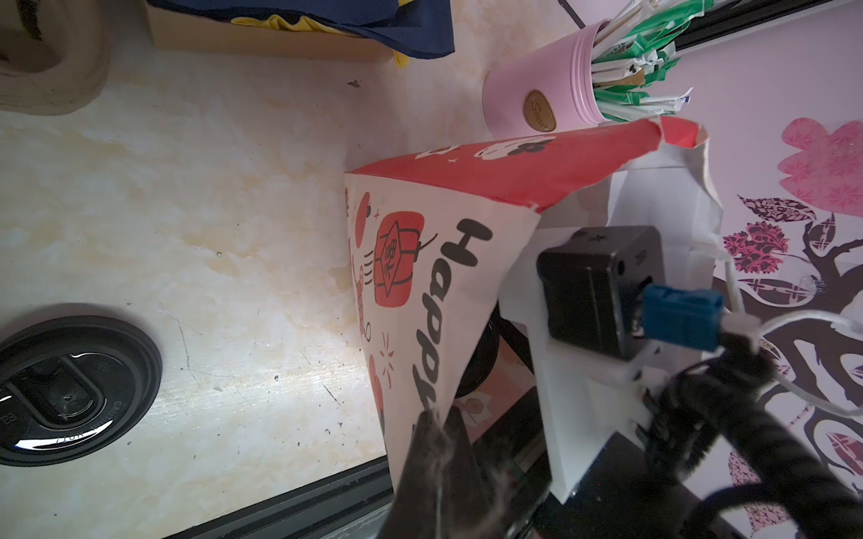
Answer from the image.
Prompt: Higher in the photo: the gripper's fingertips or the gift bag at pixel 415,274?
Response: the gift bag at pixel 415,274

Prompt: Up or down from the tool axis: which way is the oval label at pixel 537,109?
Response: up

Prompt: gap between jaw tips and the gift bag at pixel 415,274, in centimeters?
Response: about 5.2 cm

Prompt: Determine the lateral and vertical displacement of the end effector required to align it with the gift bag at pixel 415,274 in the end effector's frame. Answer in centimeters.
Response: left 0.7 cm and up 2.8 cm

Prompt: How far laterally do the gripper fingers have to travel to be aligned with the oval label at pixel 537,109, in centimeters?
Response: right 13.6 cm

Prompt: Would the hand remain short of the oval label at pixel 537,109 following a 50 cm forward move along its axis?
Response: no

